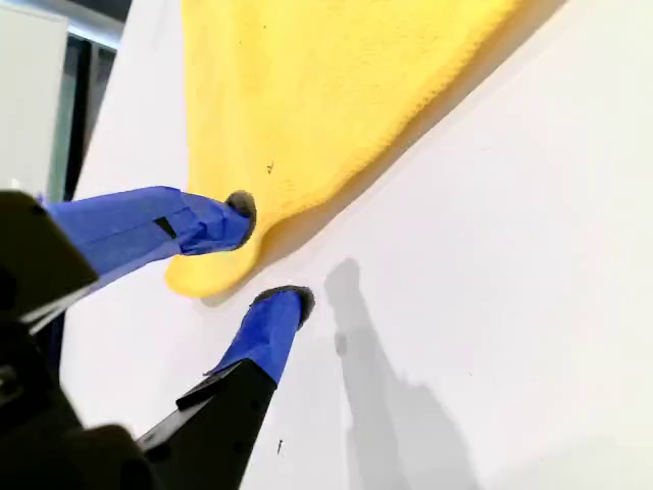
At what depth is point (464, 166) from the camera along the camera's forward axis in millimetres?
128

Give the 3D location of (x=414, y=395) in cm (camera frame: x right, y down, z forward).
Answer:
(2.4, 4.2, 12.9)

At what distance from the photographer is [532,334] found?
10.6cm

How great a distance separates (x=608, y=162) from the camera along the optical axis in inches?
3.88

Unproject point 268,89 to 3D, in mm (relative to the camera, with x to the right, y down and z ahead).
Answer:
(-26, -65, 195)

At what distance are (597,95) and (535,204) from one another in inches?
1.06

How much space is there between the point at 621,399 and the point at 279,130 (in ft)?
0.47

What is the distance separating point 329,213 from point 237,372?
0.09 meters

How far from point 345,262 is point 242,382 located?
7.5cm

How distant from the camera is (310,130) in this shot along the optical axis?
0.17 metres

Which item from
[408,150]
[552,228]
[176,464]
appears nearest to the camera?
[176,464]

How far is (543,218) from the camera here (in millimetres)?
108

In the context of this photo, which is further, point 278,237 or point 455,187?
point 278,237

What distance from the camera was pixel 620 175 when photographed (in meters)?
0.10

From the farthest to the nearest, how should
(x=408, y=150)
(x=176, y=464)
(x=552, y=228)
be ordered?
(x=408, y=150), (x=552, y=228), (x=176, y=464)

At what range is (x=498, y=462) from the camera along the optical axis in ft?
0.35

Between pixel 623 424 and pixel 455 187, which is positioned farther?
pixel 455 187

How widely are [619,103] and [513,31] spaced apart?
3.6 centimetres

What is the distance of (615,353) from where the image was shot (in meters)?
0.09

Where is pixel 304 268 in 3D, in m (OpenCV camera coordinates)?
(-0.010, 0.010, 0.182)

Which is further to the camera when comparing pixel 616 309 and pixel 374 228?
pixel 374 228

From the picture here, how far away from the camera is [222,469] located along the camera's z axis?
0.08 meters

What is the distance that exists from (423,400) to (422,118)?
83 millimetres
